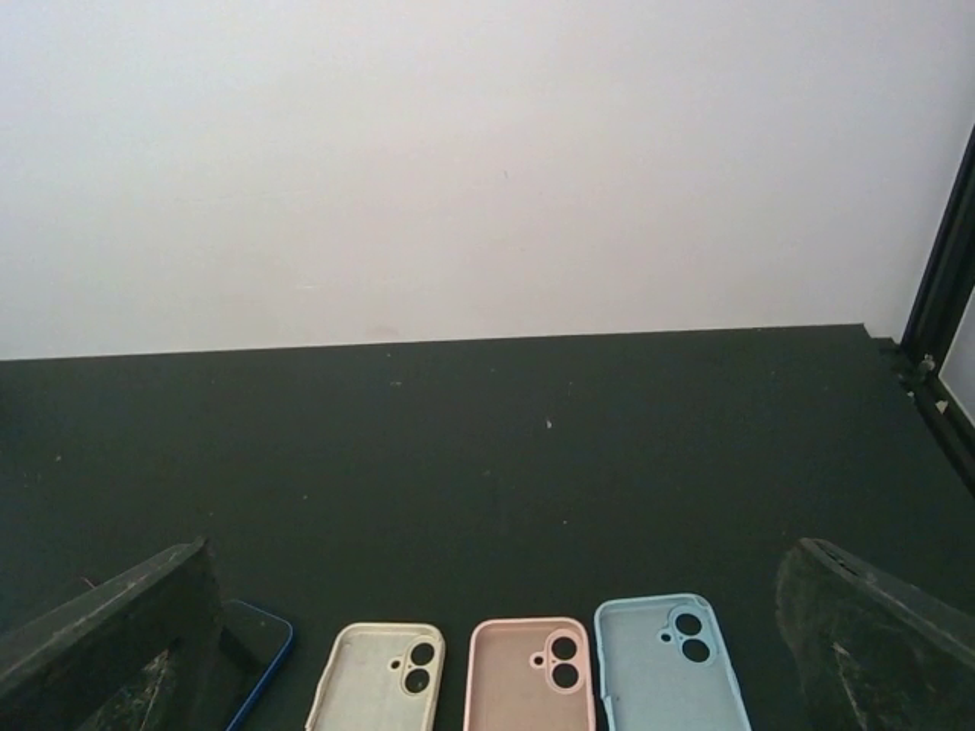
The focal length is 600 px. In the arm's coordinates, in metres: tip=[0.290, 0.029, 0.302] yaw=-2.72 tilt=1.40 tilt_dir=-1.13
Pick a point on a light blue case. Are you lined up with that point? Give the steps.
Light blue case: at (655, 689)
Spot straight below the gripper: below the picture
Gap right in the picture ≈ 0.059 m
Gap up in the picture ≈ 0.116 m
Picture right, in the arm's axes = (cos(yaw), sin(yaw)) = (cos(-2.72), sin(-2.72)) = (-0.912, -0.409)
Picture up, in the arm's axes = (-sin(yaw), cos(yaw)) = (0.409, -0.912)
Move = gap right · picture right + gap up · picture up = 0.059 · (-0.912, -0.409) + 0.116 · (0.409, -0.912) = (-0.006, -0.130) m
Goal = tip + move = (0.290, 0.029) + (-0.006, -0.130) = (0.284, -0.101) m
Length of the move = √((-0.006)² + (-0.130)²) = 0.130 m
Lined up (within 0.02 m)? 0.130 ≥ 0.02, so no
